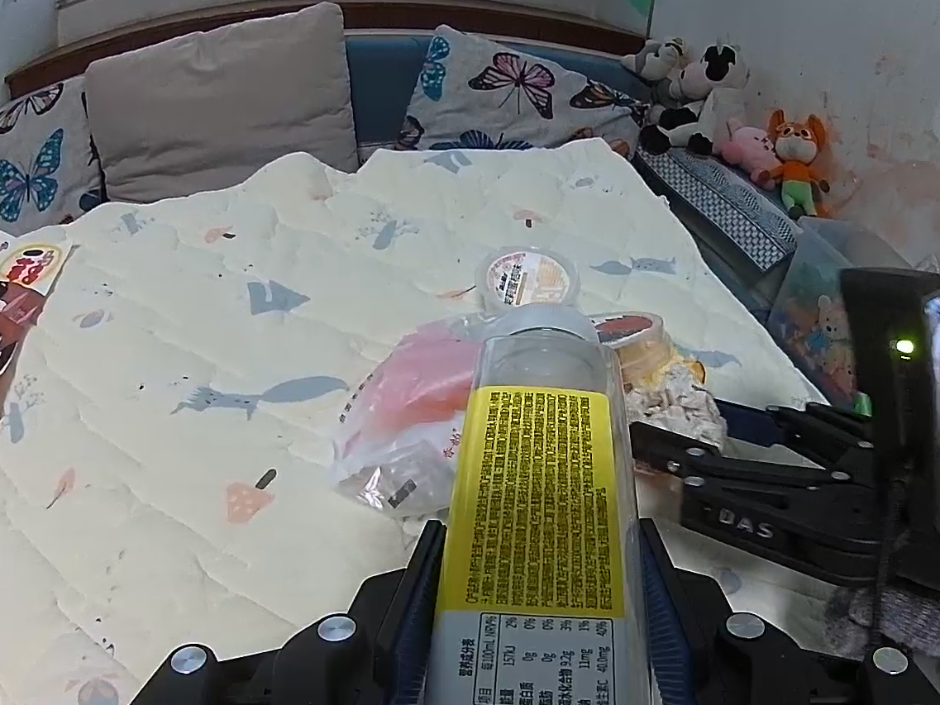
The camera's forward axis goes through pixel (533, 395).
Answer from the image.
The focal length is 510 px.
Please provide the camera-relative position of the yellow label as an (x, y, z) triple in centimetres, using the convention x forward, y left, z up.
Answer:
(10.1, 0.0, -2.8)
